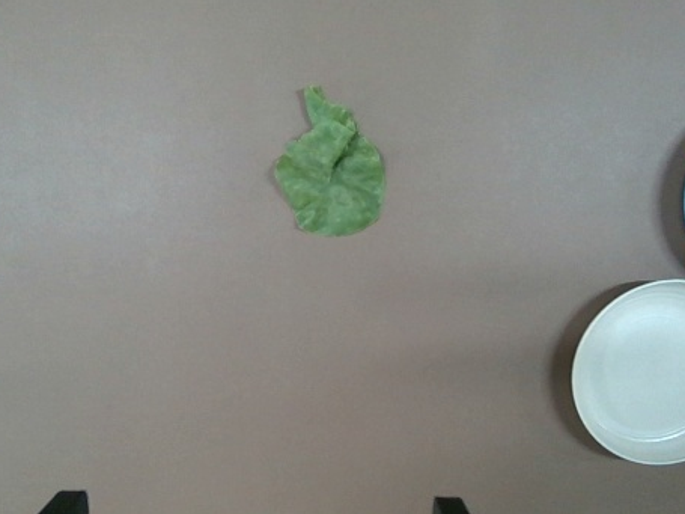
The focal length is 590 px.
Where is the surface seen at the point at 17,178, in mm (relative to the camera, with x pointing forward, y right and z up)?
(582, -334, 81)

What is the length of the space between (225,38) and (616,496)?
25.45 inches

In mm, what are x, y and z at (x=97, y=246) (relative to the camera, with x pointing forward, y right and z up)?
(592, -256, 11)

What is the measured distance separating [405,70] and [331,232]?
0.177 m

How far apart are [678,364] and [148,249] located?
57.3 cm

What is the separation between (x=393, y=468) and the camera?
0.633 metres

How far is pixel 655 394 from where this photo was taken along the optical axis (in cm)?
63.7

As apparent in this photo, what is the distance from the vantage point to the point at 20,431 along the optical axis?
1.966ft

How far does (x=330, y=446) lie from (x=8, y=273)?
390mm

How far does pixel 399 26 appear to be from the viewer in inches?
23.66

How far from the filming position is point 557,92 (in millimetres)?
617

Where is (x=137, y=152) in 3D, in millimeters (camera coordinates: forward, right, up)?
(589, -209, 105)

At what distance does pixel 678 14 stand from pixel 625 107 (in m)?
0.099

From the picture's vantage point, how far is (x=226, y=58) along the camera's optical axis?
59.0cm

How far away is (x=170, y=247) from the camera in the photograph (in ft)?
1.963

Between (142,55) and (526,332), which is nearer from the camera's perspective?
(142,55)

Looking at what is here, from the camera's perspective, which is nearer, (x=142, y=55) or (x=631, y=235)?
(x=142, y=55)

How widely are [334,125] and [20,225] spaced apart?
34.0cm

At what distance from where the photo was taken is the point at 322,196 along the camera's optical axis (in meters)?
0.598

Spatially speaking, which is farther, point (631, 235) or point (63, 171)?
point (631, 235)

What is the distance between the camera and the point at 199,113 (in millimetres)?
591
